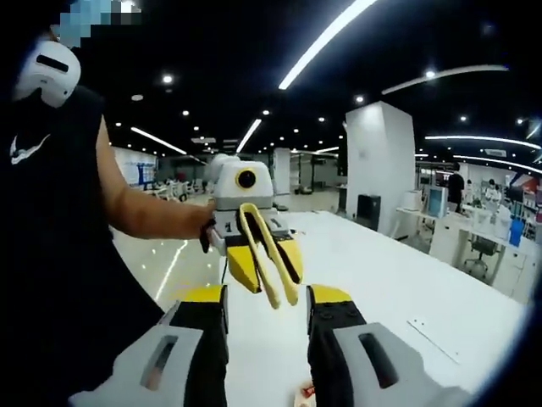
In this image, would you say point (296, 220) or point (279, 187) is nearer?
point (296, 220)

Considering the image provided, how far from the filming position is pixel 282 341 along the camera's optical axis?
1.295 ft

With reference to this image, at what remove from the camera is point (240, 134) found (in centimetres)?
542.7

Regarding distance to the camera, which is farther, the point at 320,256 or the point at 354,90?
the point at 354,90

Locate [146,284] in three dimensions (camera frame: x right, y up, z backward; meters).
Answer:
(-1.640, -1.042, -1.836)

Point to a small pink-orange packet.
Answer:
(304, 393)

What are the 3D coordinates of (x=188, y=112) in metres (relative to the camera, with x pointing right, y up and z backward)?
(-1.945, 2.300, -3.589)

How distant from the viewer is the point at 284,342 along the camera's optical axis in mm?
389

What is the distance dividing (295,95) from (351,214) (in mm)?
2574

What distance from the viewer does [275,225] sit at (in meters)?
0.203

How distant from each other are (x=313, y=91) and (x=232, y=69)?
1532 mm

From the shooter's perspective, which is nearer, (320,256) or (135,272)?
(320,256)

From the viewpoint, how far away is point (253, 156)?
570.3 cm

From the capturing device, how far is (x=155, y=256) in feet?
8.539

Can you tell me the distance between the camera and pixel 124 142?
455.5 centimetres

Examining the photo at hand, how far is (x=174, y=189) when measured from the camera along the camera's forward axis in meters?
5.658

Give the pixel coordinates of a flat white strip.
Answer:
(432, 338)

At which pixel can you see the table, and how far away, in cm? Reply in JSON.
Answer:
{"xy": [389, 262], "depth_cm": 78.0}

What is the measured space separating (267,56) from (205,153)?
14.653 ft

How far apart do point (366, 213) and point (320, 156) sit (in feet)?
11.216
